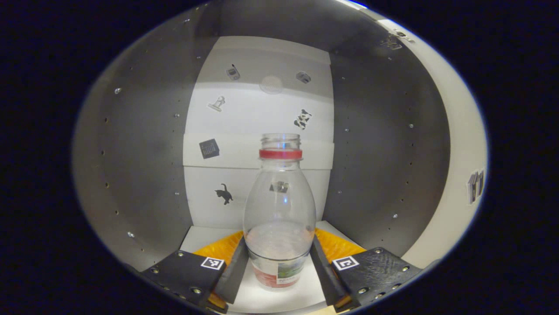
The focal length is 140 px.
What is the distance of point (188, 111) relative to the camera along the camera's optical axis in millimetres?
264

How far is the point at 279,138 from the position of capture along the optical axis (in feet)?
0.310

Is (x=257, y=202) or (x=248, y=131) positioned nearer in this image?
(x=257, y=202)

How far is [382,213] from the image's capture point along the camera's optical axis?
0.562ft

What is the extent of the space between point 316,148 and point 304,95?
0.534ft

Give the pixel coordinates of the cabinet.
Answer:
(144, 175)

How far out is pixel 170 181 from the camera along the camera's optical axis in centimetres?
20.8

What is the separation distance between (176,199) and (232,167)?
0.153 metres

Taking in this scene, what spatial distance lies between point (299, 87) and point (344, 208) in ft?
1.184

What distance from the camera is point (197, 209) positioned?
28.7 cm

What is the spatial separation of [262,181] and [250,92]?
28.8 cm

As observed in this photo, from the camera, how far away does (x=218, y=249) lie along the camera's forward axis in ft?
0.294

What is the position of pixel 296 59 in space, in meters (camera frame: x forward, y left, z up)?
(0.316, -0.057, 0.343)

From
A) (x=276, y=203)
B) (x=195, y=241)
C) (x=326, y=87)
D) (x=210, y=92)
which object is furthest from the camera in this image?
(x=326, y=87)

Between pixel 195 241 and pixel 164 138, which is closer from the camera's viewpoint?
pixel 164 138

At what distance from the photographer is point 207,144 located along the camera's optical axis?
284 millimetres

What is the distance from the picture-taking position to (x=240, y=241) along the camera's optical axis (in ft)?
0.349

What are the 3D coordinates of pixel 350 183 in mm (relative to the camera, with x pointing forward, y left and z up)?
(270, -158, -59)
